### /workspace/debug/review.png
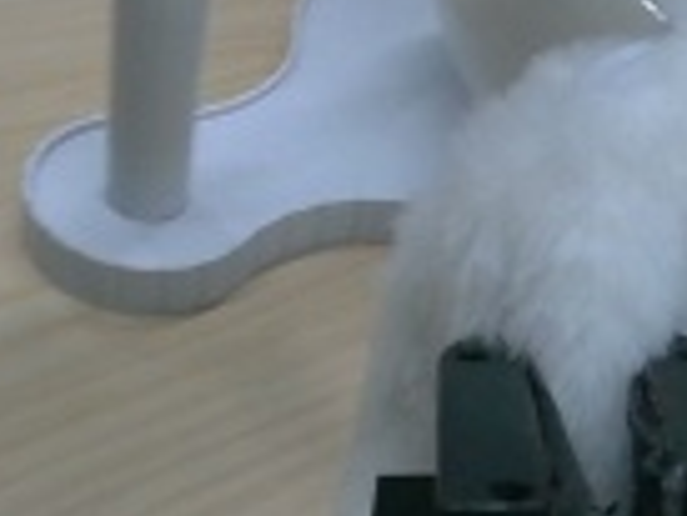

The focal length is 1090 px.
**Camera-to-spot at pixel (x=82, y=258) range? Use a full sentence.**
In this image, the depth of the spot at pixel (x=82, y=258) is roughly 26 centimeters.

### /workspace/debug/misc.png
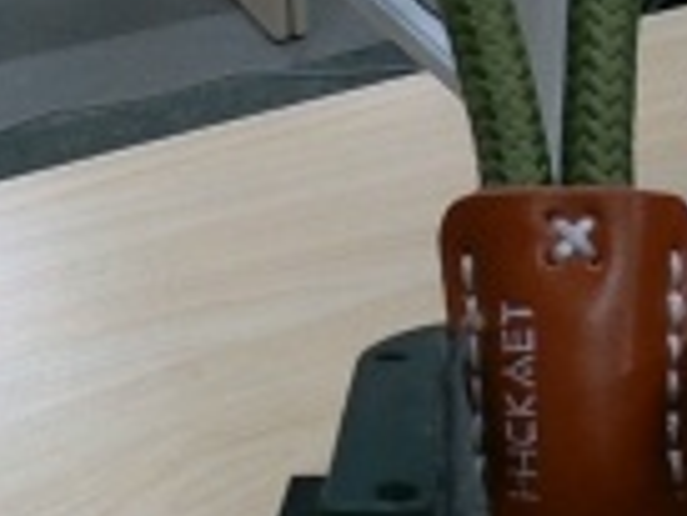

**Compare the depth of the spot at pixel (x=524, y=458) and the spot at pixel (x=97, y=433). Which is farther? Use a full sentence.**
Seen from the camera, of the spot at pixel (x=524, y=458) and the spot at pixel (x=97, y=433) the further one is the spot at pixel (x=97, y=433).

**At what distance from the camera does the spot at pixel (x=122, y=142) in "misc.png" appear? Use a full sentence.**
The spot at pixel (x=122, y=142) in "misc.png" lies at roughly 156 centimeters from the camera.

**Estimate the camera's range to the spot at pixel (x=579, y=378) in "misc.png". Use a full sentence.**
The spot at pixel (x=579, y=378) in "misc.png" appears at a camera distance of 9 centimeters.

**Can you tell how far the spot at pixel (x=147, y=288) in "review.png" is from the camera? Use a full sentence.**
Seen from the camera, the spot at pixel (x=147, y=288) in "review.png" lies at a depth of 26 centimeters.

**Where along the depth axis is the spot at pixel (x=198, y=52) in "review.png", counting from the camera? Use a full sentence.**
Along the camera's viewing axis, the spot at pixel (x=198, y=52) in "review.png" is 25 centimeters out.

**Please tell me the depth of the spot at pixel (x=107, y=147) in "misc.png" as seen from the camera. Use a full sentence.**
The range from the camera to the spot at pixel (x=107, y=147) in "misc.png" is 155 centimeters.

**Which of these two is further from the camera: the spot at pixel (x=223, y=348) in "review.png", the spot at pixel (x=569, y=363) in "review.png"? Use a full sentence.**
Given the spot at pixel (x=223, y=348) in "review.png" and the spot at pixel (x=569, y=363) in "review.png", the farther one from the lens is the spot at pixel (x=223, y=348) in "review.png".

